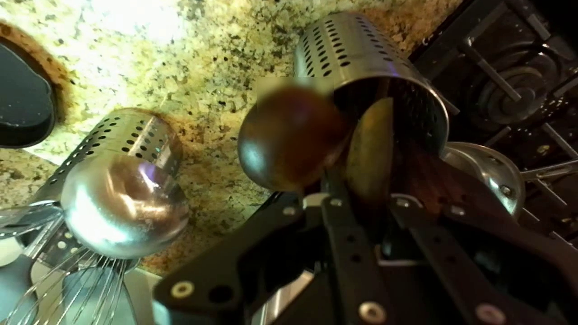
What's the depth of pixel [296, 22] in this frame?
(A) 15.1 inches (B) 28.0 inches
(A) 15.1 inches

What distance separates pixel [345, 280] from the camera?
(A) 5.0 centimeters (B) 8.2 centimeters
(B) 8.2 centimeters

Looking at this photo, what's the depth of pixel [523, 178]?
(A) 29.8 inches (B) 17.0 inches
(B) 17.0 inches

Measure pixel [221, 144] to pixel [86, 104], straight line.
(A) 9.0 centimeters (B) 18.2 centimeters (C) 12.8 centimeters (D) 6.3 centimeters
(B) 18.2 centimeters

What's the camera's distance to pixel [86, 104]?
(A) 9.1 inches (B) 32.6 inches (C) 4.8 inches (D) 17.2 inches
(D) 17.2 inches

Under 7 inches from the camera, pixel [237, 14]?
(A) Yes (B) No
(B) No

